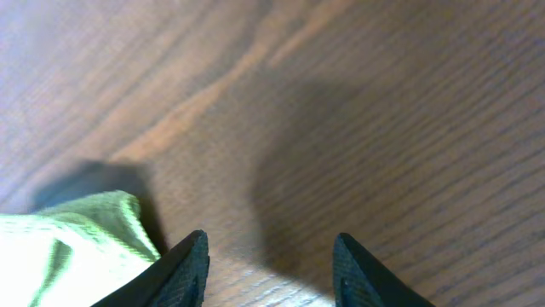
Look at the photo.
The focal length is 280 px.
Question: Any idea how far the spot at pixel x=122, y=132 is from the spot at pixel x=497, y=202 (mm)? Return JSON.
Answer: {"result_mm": 182}

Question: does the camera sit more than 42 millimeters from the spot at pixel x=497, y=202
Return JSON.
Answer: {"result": true}

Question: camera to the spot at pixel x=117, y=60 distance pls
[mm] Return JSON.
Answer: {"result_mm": 173}

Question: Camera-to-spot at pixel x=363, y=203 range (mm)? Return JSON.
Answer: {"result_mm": 109}

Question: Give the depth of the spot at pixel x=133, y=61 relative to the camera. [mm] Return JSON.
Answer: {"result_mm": 168}

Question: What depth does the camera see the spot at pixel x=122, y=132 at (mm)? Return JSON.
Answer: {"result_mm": 163}

